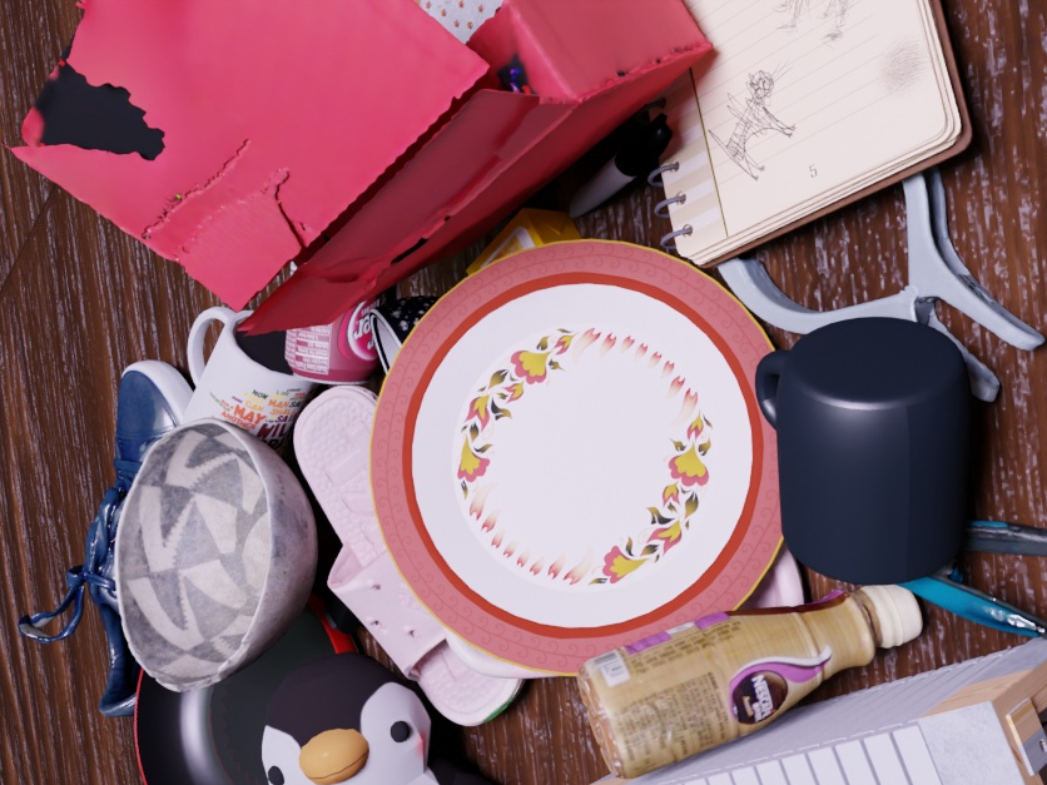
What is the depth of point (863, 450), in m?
0.488
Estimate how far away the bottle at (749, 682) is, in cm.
55.3
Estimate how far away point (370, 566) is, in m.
0.697
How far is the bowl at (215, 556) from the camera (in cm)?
78.6
